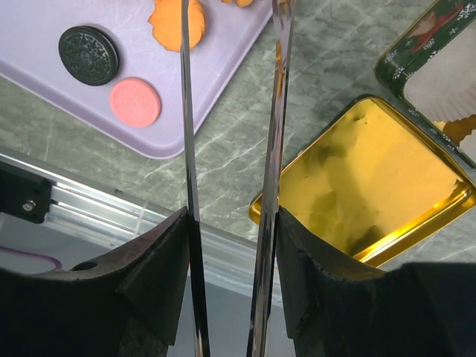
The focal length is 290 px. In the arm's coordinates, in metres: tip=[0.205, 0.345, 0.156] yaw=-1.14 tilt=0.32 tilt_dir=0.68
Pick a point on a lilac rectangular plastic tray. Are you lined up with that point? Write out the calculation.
Lilac rectangular plastic tray: at (32, 25)
Where the gripper would land: (252, 114)
Error right in the picture ≈ -0.180 m
Error up in the picture ≈ 0.074 m
Picture right, in the arm's axes = (cos(yaw), sin(yaw)) = (cos(-1.14), sin(-1.14)) = (0.418, -0.909)
Picture up, in the arm's axes = (-sin(yaw), cos(yaw)) = (0.909, 0.418)
Move = error right · picture right + error up · picture up = -0.180 · (0.418, -0.909) + 0.074 · (0.909, 0.418) = (-0.008, 0.195) m
New position = tip + move = (0.205, 0.345) + (-0.008, 0.195) = (0.197, 0.540) m
Length of the move = √((-0.008)² + 0.195²) = 0.195 m
Lined up (within 0.02 m)? 0.195 ≥ 0.02, so no
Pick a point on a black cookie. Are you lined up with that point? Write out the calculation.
Black cookie: at (88, 53)
Where the gripper would land: (252, 114)
Error right in the picture ≈ -0.132 m
Error up in the picture ≈ 0.055 m
Picture right, in the arm's axes = (cos(yaw), sin(yaw)) = (cos(-1.14), sin(-1.14)) = (0.418, -0.909)
Picture up, in the arm's axes = (-sin(yaw), cos(yaw)) = (0.909, 0.418)
Move = error right · picture right + error up · picture up = -0.132 · (0.418, -0.909) + 0.055 · (0.909, 0.418) = (-0.005, 0.143) m
New position = tip + move = (0.205, 0.345) + (-0.005, 0.143) = (0.200, 0.488) m
Length of the move = √((-0.005)² + 0.143²) = 0.143 m
Lined up (within 0.02 m)? 0.143 ≥ 0.02, so no
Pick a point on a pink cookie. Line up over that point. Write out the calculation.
Pink cookie: at (134, 100)
Where the gripper would land: (252, 114)
Error right in the picture ≈ -0.105 m
Error up in the picture ≈ 0.014 m
Picture right, in the arm's axes = (cos(yaw), sin(yaw)) = (cos(-1.14), sin(-1.14)) = (0.418, -0.909)
Picture up, in the arm's axes = (-sin(yaw), cos(yaw)) = (0.909, 0.418)
Move = error right · picture right + error up · picture up = -0.105 · (0.418, -0.909) + 0.014 · (0.909, 0.418) = (-0.031, 0.101) m
New position = tip + move = (0.205, 0.345) + (-0.031, 0.101) = (0.174, 0.446) m
Length of the move = √((-0.031)² + 0.101²) = 0.106 m
Lined up before the move (within 0.02 m)? 0.106 ≥ 0.02, so no
